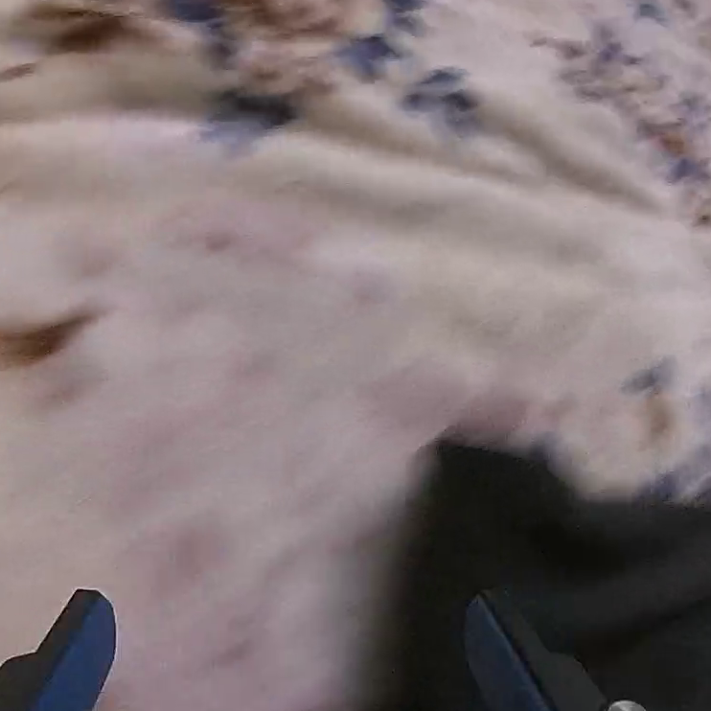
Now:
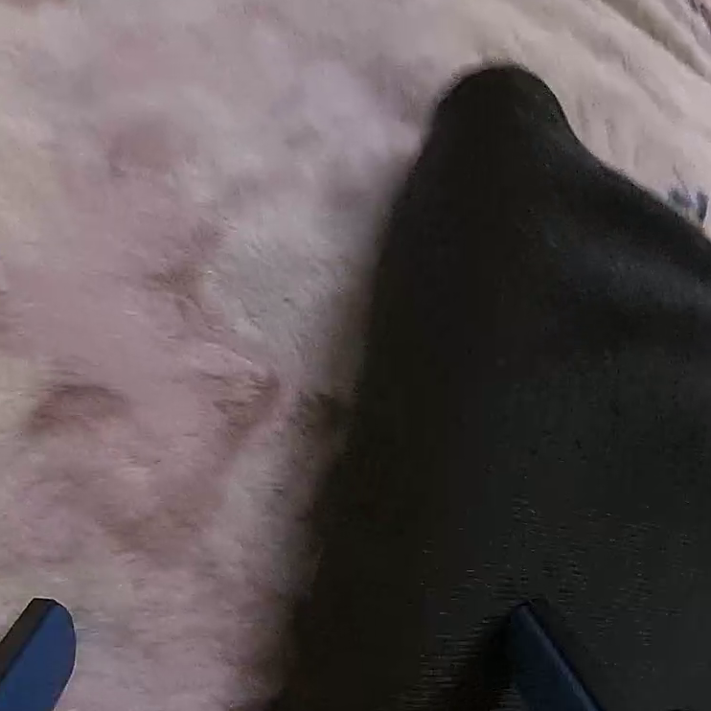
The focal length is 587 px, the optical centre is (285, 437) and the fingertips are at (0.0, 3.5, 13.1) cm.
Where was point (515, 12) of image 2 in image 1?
[481, 256]
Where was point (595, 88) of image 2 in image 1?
[559, 307]
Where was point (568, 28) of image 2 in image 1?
[532, 246]
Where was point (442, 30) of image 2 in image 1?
[418, 320]
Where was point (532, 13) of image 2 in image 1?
[497, 247]
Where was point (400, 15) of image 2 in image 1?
[379, 319]
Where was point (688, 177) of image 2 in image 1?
[649, 354]
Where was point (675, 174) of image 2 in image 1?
[637, 362]
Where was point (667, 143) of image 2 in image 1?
[630, 329]
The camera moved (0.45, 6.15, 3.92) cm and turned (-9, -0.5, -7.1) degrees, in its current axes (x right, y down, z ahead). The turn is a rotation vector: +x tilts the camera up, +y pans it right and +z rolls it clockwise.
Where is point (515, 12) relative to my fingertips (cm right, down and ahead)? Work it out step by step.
Same point in image 1: (481, 256)
Lens distortion: too large to triangulate
Depth ≈ 16.0 cm
Right of the camera ≈ 8.4 cm
Down from the camera ≈ -15.6 cm
From the fingertips = (right, down, depth) − fingertips = (8.4, -15.6, 16.0) − (0.0, 3.5, 13.1) = (8.4, -19.1, 2.9) cm
Between the fingers? no
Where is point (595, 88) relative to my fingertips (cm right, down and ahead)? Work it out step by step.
Same point in image 1: (559, 307)
Lens distortion: too large to triangulate
Depth ≈ 17.7 cm
Right of the camera ≈ 12.3 cm
Down from the camera ≈ -13.8 cm
From the fingertips = (right, down, depth) − fingertips = (12.3, -13.8, 17.7) − (0.0, 3.5, 13.1) = (12.3, -17.3, 4.6) cm
Between the fingers? no
